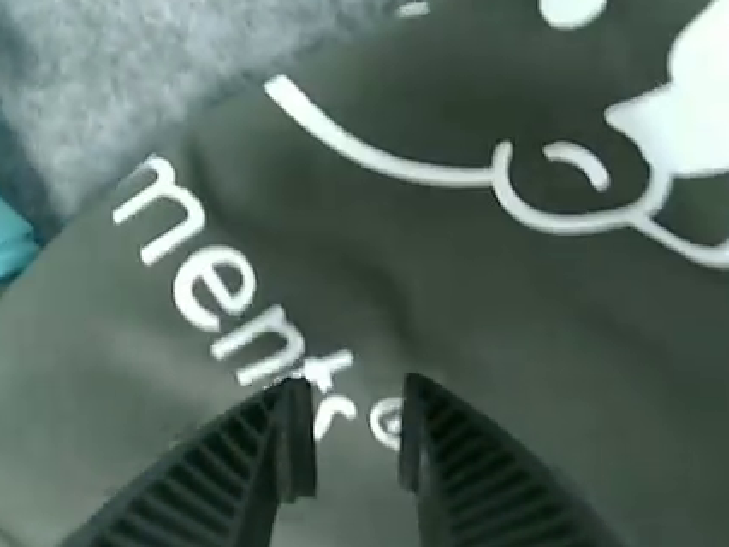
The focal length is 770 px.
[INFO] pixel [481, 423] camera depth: 0.114 metres
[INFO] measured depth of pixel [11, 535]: 0.138 metres
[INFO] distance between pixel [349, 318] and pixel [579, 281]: 0.041 metres
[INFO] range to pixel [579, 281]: 0.137 metres
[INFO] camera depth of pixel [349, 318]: 0.140 metres
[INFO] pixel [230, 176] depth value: 0.140 metres
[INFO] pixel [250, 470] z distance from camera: 0.107 metres
